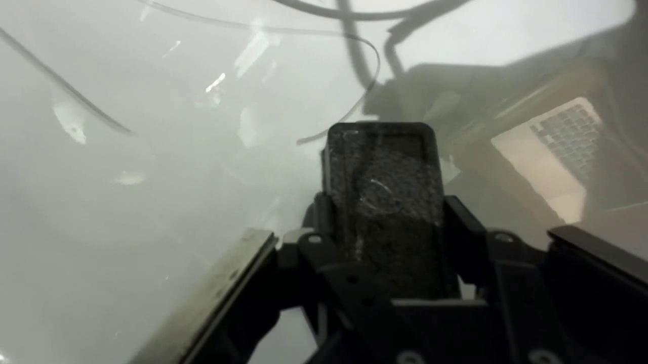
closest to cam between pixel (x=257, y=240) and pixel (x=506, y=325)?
Pixel (x=506, y=325), it seems.
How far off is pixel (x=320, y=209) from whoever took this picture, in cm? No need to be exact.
It's 15 cm away.
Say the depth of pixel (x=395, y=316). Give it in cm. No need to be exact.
The depth is 8 cm.
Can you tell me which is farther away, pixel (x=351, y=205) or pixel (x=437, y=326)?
Farther: pixel (x=351, y=205)
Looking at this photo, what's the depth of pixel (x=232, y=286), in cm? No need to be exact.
Depth: 10 cm.
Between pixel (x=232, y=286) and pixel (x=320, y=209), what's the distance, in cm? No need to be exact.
Somewhere around 6 cm.
